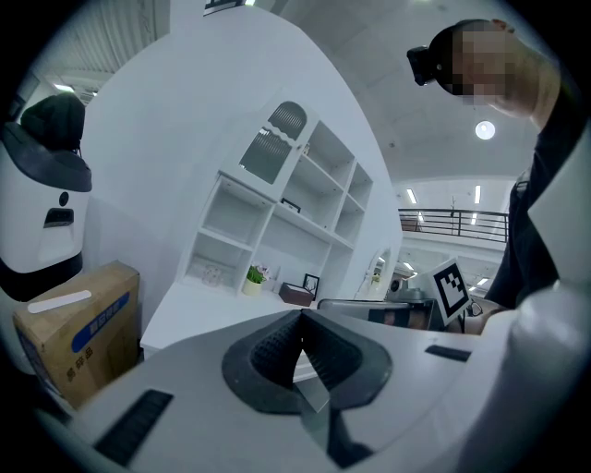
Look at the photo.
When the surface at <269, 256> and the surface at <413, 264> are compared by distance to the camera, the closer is the surface at <269, 256>.
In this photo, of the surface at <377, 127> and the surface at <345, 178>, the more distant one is the surface at <377, 127>.
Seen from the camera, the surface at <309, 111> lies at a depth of 68 cm.
